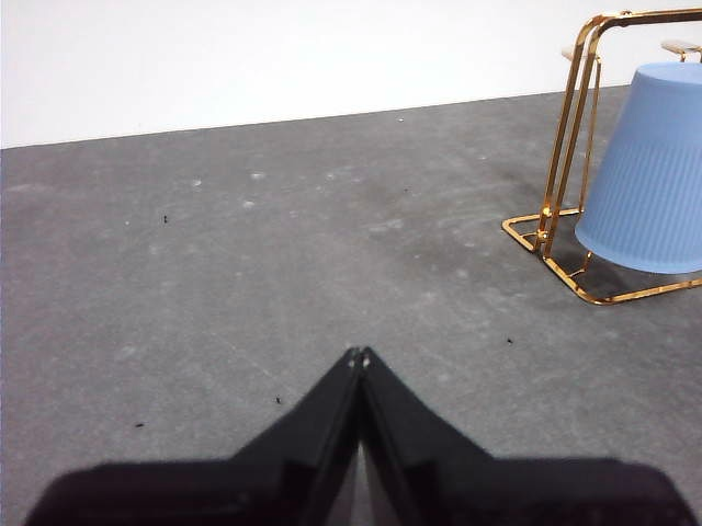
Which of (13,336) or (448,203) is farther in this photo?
(448,203)

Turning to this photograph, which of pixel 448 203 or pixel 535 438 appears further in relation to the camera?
pixel 448 203

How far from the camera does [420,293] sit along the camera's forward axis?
0.35m

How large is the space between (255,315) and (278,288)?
3.2cm

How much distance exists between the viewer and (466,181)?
0.51 m

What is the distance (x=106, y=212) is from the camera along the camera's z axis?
0.47 metres

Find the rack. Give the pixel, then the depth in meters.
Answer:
[569, 144], 0.341 meters

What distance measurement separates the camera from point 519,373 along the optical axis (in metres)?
0.29

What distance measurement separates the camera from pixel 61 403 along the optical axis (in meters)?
0.27

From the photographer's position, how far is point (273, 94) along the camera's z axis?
689 mm

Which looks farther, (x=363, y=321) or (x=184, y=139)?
(x=184, y=139)

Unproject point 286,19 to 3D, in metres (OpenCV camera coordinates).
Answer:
(-0.093, -0.316, 0.646)

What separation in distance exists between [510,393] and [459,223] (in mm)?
196

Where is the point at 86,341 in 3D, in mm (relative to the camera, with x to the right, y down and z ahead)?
(-172, 49, 315)

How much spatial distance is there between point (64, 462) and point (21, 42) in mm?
547

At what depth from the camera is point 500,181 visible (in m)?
0.51

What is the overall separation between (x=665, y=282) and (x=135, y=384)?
1.172ft

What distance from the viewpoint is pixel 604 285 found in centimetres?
35.4
